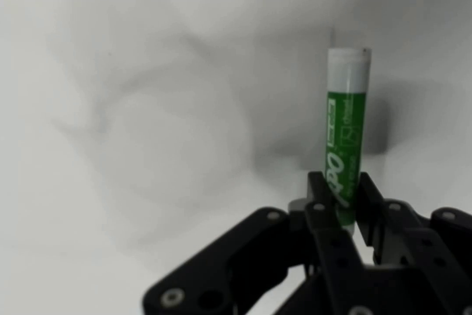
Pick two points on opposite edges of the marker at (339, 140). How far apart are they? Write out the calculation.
True size: about 1.6 cm
Edges: (326, 140), (361, 142)
Apparent size = sqrt((361 - 326)^2 + (142 - 140)^2) = 35 px
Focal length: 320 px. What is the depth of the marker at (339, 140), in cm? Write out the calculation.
Distance = focal length * true size / apparent size = 320 * 1.6 / 35 = 14.6 cm
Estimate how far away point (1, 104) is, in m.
0.18
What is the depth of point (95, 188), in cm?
20.1
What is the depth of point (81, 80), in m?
0.18
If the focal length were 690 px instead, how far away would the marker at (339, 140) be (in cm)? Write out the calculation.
Distance = focal length * true size / apparent size = 690 * 1.6 / 35 = 31.5 cm
